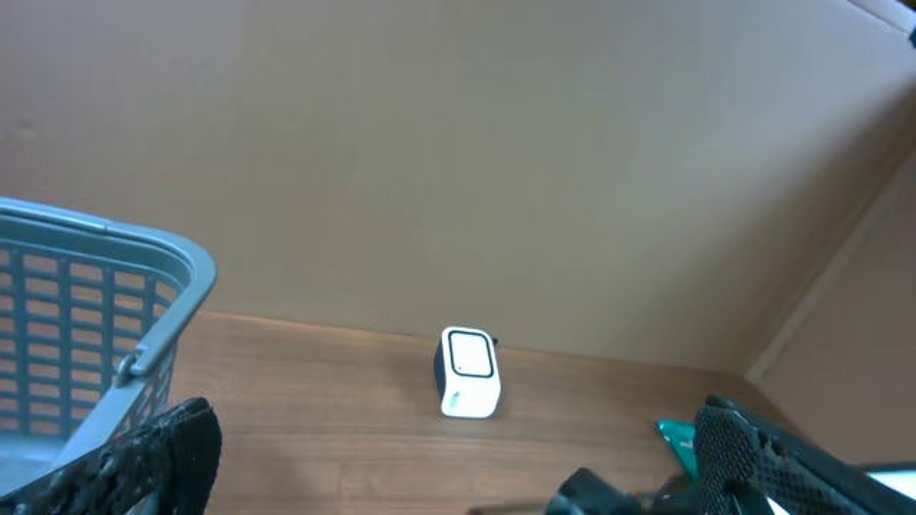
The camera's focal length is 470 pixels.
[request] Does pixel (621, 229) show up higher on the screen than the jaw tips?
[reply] Yes.
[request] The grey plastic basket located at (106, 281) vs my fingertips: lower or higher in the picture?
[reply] In the picture, the grey plastic basket located at (106, 281) appears higher than the fingertips.
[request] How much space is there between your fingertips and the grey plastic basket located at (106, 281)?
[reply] About 0.446 m straight-line.
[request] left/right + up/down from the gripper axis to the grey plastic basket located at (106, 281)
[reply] The gripper should go 0.316 m to the left and 0.127 m down.
